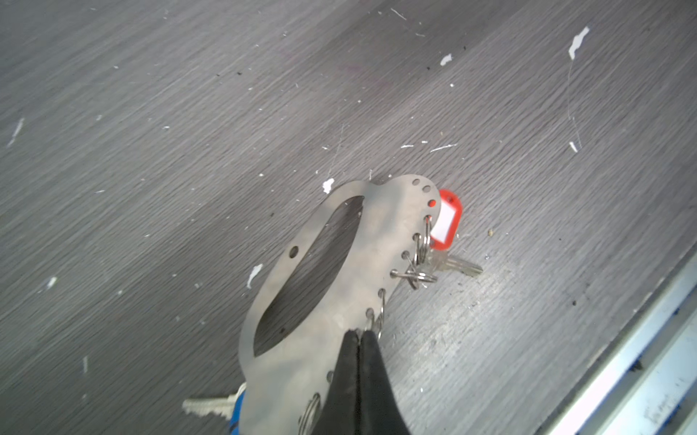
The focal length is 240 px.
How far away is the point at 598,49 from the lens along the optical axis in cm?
20.1

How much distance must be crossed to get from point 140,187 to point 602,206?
331 mm

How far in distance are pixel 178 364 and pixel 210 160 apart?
127 millimetres

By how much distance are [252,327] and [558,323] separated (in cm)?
19.4

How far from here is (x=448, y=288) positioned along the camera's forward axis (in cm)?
16.1

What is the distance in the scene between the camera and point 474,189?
175mm

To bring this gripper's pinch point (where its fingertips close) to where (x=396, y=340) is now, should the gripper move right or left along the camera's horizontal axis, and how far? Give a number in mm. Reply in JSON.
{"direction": "right", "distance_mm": 26}

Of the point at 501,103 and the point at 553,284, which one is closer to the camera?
the point at 553,284

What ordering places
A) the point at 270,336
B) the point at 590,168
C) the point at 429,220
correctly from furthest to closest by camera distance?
the point at 590,168
the point at 270,336
the point at 429,220

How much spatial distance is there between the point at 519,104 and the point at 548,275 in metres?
0.12

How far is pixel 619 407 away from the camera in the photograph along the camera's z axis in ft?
0.48

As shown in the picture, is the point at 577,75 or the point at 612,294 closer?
the point at 612,294

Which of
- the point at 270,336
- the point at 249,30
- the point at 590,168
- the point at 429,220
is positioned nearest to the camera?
the point at 429,220

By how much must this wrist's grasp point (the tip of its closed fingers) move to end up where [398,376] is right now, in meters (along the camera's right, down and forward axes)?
(0.026, 0.047, 0.056)

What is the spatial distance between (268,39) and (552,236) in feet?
0.85

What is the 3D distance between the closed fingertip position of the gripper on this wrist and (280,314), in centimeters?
8.1

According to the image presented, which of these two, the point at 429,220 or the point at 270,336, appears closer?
the point at 429,220

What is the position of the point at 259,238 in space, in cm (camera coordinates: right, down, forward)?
(-6.7, 1.9, 16.8)

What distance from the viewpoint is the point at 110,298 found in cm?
15.9

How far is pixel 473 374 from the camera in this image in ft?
0.49

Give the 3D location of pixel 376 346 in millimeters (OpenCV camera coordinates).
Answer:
(7, 45, 84)

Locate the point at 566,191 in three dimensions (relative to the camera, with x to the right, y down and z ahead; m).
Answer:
(0.150, -0.011, 0.175)

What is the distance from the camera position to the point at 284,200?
0.17 meters

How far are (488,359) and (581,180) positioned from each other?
136 mm

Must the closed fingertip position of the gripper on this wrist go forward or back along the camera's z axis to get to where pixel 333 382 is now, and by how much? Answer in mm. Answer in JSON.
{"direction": "back", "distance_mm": 24}

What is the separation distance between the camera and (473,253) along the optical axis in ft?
0.54

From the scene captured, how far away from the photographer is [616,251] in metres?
0.17
